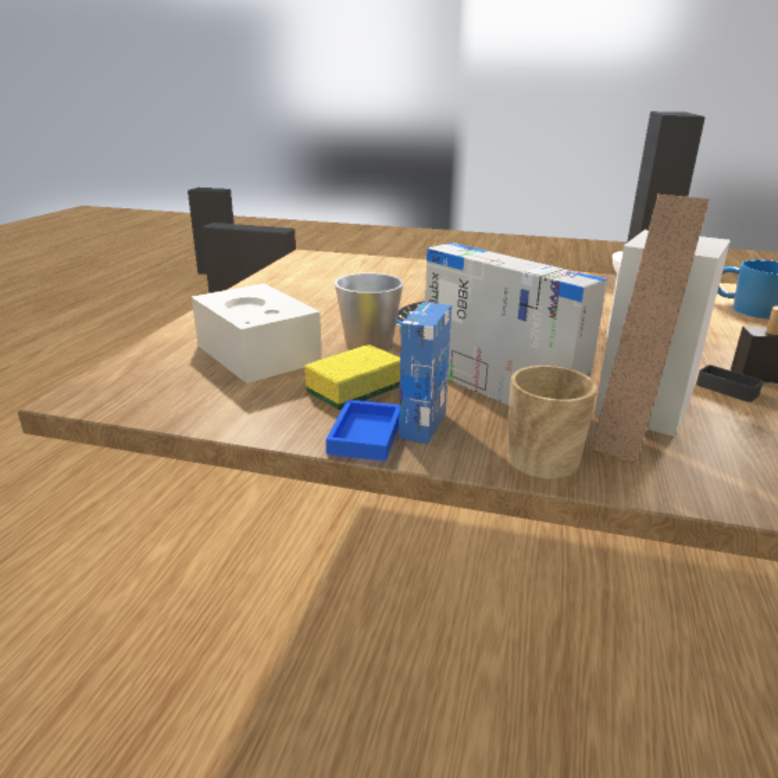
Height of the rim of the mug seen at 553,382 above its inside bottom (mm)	77 millimetres
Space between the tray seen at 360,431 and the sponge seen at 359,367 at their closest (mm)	12 millimetres
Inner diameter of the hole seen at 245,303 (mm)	53 millimetres
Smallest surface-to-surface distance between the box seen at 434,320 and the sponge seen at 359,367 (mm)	55 millimetres
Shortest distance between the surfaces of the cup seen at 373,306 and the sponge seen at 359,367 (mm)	44 millimetres
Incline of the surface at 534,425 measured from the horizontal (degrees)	87 degrees
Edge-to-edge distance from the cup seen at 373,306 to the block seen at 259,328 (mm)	41 millimetres
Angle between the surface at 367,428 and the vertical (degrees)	90 degrees
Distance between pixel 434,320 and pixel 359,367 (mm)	148 millimetres
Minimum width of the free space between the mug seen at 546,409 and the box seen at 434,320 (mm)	73 millimetres
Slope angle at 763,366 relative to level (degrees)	90 degrees
